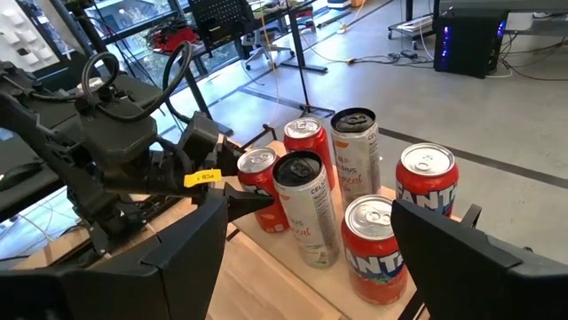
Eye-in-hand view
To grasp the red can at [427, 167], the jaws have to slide right.
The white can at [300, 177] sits 183 mm from the gripper's fingertips.
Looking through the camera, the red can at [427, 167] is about 306 mm away.
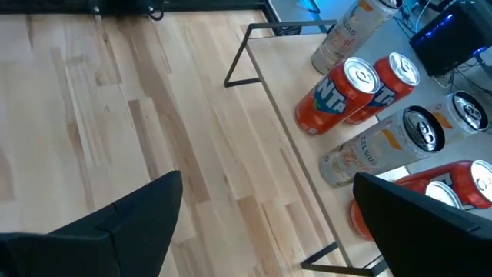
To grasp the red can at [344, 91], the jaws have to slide right.
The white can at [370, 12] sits 343 mm from the gripper's fingertips.
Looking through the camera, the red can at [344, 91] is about 308 mm away.
